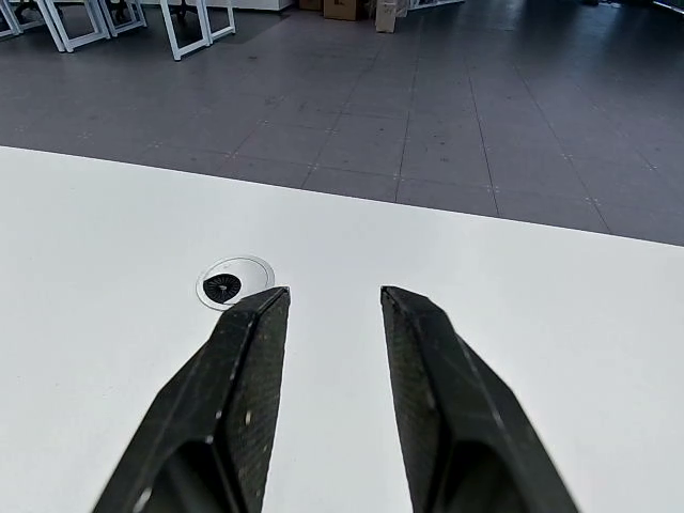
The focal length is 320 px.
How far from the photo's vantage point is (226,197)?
1.055 ft

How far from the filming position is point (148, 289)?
0.243 meters

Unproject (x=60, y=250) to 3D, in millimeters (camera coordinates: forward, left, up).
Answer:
(269, 229, 22)

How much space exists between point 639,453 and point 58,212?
1.542 feet

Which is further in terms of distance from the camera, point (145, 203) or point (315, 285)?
point (145, 203)

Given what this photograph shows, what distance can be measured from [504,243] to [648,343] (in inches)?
4.66

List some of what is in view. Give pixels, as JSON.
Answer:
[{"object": "round cable grommet", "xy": [235, 283]}]

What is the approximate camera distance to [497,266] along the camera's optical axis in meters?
0.265

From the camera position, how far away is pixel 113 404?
0.186m

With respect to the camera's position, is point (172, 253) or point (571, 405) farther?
point (172, 253)

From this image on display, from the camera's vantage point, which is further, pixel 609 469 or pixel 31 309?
pixel 31 309

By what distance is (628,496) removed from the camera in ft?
0.524

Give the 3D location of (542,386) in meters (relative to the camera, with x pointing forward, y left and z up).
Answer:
(0.199, -0.125, -0.067)

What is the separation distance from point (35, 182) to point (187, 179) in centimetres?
15.6

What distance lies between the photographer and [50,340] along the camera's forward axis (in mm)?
213

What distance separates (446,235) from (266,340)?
24.8 cm

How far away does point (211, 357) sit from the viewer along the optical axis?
0.063 m

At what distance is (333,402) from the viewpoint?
189 mm
